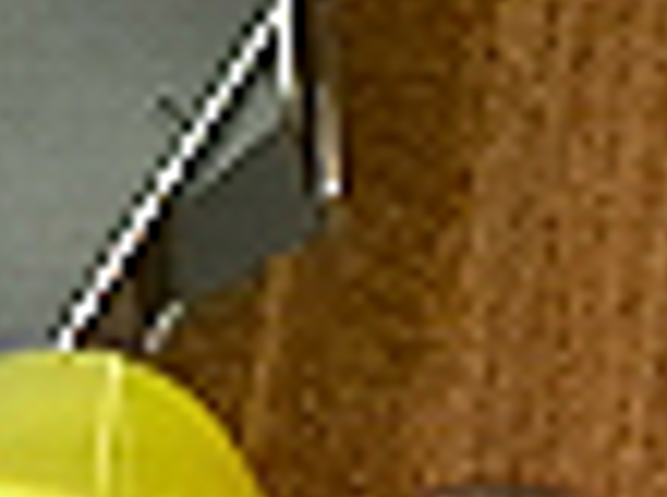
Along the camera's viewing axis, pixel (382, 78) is 0.712 meters out.
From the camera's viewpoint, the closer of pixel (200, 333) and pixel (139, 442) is pixel (139, 442).
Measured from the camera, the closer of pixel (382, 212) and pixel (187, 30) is pixel (187, 30).
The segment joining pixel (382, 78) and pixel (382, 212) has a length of 0.086 meters.
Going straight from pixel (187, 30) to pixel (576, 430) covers 0.412 meters.
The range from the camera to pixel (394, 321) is 0.715 meters.
